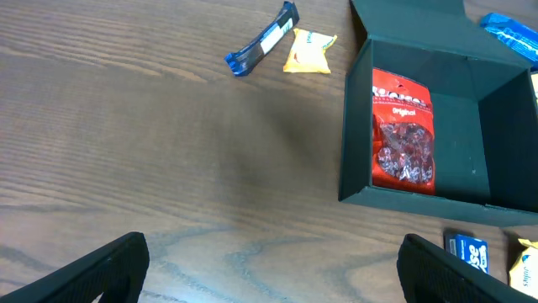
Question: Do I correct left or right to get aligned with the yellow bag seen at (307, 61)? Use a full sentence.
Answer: To reach the yellow bag seen at (307, 61), the hand has to go right.

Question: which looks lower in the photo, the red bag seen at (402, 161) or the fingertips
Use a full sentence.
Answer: The fingertips are lower in the photo.

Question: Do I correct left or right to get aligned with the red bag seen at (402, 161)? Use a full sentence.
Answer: To reach the red bag seen at (402, 161), the hand has to go right.

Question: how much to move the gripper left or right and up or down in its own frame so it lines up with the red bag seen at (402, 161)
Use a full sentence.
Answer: To center the red bag seen at (402, 161) on the tool axis, the gripper moves 14.7 centimeters to the right and 7.2 centimeters down.

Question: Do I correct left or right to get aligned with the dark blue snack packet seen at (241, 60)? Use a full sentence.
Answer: To reach the dark blue snack packet seen at (241, 60), the hand has to go left.

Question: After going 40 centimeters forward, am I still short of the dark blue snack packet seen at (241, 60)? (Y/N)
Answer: N

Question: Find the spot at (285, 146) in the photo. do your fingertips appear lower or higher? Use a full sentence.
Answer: In the photo, the fingertips appear lower than the spot at (285, 146).

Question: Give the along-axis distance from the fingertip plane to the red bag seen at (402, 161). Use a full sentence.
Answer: The along-axis distance from the fingertips to the red bag seen at (402, 161) works out to 20.0 centimeters.

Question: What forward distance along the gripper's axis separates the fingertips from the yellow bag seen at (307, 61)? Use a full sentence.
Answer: The forward offset of the yellow bag seen at (307, 61) from the gripper's fingertips along the gripper's pointing direction is 30.9 centimeters.

